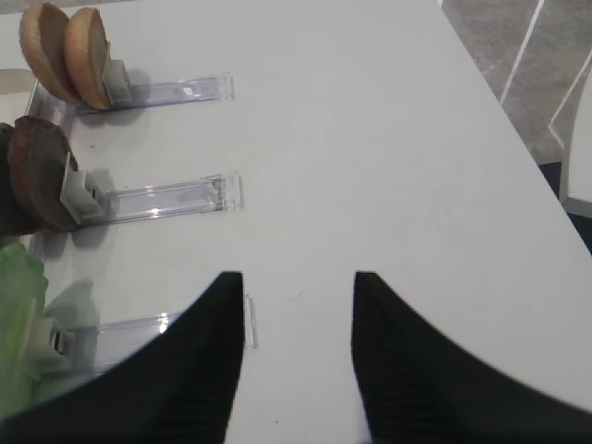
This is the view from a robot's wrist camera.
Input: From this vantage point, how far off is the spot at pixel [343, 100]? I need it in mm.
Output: 456
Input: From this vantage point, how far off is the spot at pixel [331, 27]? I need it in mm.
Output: 533
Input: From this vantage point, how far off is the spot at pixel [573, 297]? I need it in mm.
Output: 332
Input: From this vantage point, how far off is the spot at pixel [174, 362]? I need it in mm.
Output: 74
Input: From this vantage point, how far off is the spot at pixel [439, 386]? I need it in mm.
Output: 68
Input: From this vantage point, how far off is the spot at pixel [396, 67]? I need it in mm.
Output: 489
